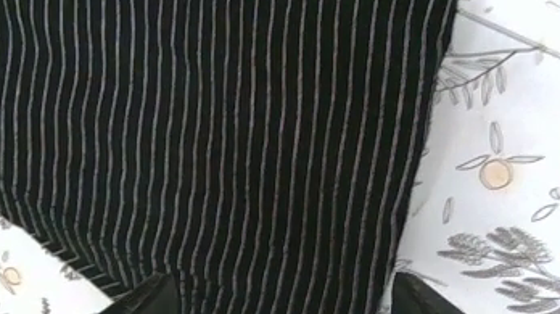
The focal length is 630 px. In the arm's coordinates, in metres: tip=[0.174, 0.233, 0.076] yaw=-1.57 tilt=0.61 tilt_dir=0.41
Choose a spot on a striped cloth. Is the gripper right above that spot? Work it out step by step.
Striped cloth: at (179, 20)
Where the gripper would land: (335, 212)
Offset right in the image ≈ -0.050 m
Offset up in the image ≈ 0.060 m
Image right, in the arm's axes = (cos(yaw), sin(yaw)) = (cos(-1.57), sin(-1.57)) = (0.001, -1.000)
Image up, in the arm's axes = (-sin(yaw), cos(yaw)) = (1.000, 0.001)
Move = offset right · image right + offset up · image up = -0.050 · (0.001, -1.000) + 0.060 · (1.000, 0.001) = (0.060, 0.050) m
Goal = tip + move = (0.174, 0.233) + (0.060, 0.050) = (0.234, 0.283) m
Distance to move = √(0.060² + 0.050²) = 0.078 m
Lined up (within 0.02 m)? 0.078 ≥ 0.02, so no
